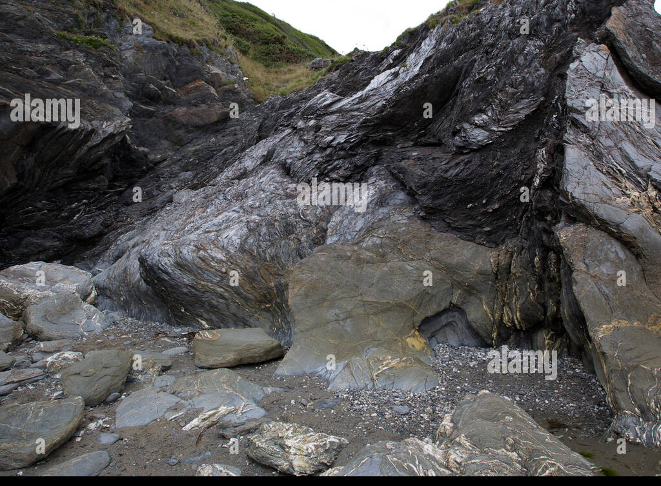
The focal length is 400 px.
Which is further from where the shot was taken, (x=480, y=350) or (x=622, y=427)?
(x=480, y=350)

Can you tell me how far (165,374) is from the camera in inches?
379

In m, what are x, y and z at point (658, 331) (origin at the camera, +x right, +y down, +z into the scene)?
(5.58, 1.49, 6.92)

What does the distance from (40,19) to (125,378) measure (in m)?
18.1

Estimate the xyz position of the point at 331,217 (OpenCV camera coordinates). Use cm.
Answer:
(3, -90, 1359)

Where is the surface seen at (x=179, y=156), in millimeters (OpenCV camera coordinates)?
(-7772, -4492, 20571)

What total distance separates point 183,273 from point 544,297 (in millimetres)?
10458

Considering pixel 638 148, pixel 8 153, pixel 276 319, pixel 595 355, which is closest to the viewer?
pixel 595 355

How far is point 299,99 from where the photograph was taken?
19156 millimetres

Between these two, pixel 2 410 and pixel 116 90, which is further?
pixel 116 90

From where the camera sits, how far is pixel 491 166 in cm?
1173

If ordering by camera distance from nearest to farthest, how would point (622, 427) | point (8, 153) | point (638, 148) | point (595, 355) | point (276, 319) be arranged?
1. point (622, 427)
2. point (595, 355)
3. point (638, 148)
4. point (276, 319)
5. point (8, 153)

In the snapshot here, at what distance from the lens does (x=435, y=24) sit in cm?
1478

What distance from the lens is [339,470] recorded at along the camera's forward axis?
5.59 m

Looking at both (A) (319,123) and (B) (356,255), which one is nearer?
(B) (356,255)

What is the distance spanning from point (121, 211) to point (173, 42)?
36.1 feet

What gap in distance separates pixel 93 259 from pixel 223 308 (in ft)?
28.4

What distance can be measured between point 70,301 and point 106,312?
4.29 ft

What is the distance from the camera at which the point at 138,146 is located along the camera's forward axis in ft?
66.3

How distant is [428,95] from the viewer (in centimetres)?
1405

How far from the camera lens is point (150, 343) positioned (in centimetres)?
1216

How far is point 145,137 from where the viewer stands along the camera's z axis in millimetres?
20563

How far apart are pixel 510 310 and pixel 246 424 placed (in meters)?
7.01
